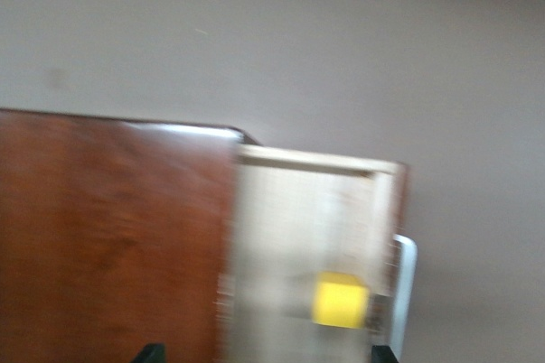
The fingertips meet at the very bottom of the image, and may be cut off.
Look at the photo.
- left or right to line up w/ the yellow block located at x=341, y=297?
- Right.
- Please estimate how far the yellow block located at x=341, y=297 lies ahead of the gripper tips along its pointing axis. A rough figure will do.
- Approximately 8 inches.
